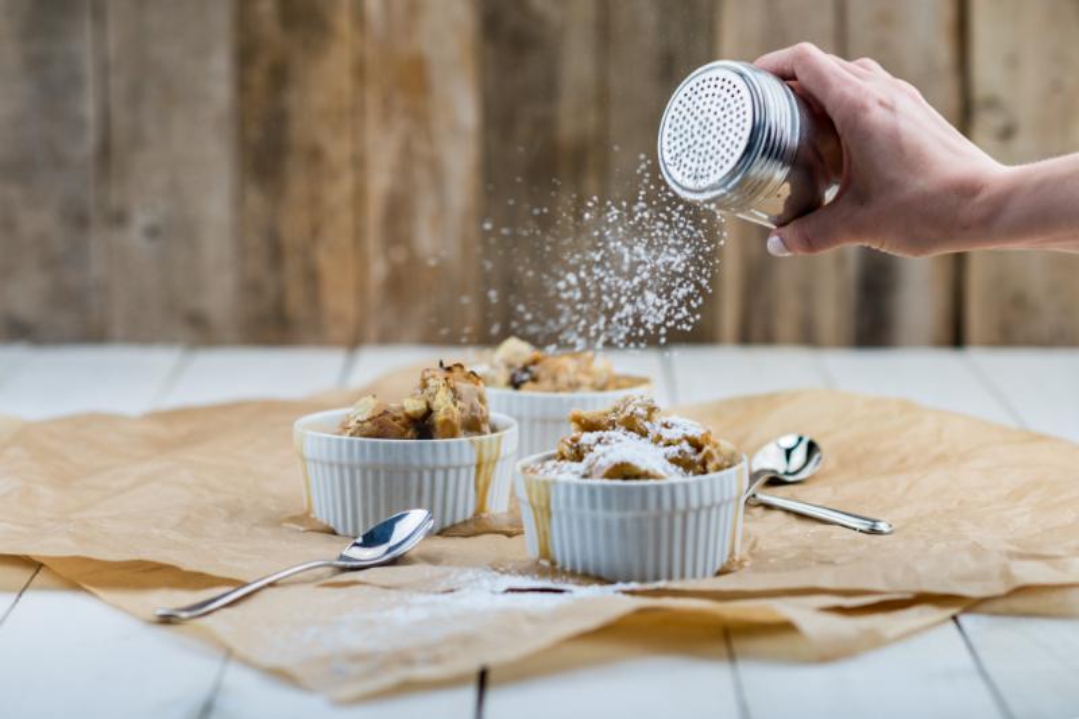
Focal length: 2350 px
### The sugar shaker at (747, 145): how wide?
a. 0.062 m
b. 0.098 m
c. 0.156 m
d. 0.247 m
a.

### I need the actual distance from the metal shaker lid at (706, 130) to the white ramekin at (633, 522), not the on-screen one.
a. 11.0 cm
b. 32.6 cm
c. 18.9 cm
c.

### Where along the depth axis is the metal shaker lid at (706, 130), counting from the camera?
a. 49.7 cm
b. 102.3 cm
b.

